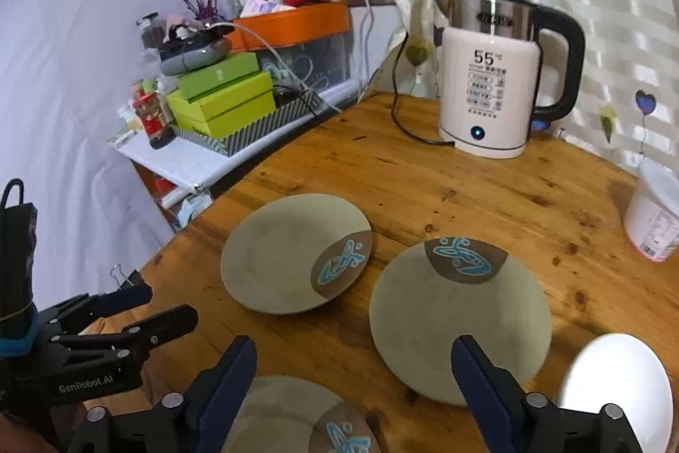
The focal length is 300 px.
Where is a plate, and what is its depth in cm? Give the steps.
Location: (300, 250)
Edges: (226, 288), (365, 218)
Size in pixels = √((365 - 226)² + (288 - 218)²) = 156 px
Physical size ≈ 15.0 cm
Distance from the camera = focal length × physical size / size in pixels = 300 × 15.0 / 156 = 28.8 cm
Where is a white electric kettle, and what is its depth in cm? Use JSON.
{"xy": [493, 54], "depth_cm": 26.8}
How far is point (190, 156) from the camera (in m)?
0.50
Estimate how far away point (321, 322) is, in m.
0.25
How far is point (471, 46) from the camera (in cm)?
27.5
